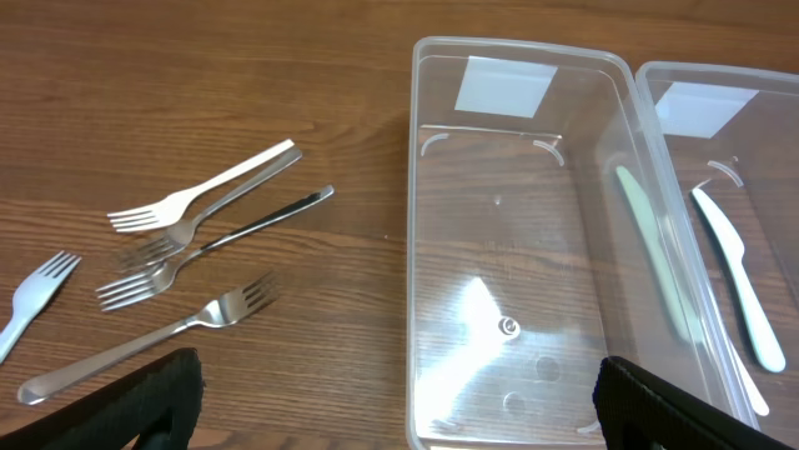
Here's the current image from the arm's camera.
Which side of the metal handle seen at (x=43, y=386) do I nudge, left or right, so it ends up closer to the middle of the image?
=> Left.
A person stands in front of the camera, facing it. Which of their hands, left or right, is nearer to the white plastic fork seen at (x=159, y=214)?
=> Right.
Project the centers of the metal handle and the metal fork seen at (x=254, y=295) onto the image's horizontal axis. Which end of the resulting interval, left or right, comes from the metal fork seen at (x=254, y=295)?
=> Right.
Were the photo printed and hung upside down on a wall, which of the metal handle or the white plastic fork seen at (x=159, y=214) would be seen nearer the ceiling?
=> The metal handle.
